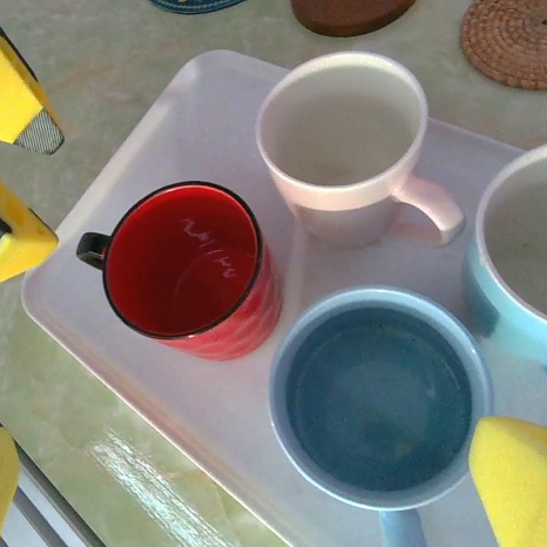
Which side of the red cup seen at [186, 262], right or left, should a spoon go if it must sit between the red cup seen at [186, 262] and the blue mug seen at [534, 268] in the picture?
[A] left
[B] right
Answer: B
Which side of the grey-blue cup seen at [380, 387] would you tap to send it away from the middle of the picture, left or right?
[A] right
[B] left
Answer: B
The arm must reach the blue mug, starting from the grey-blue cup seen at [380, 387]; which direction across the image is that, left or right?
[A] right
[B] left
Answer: A
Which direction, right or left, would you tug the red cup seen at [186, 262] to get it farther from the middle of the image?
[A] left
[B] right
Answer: A
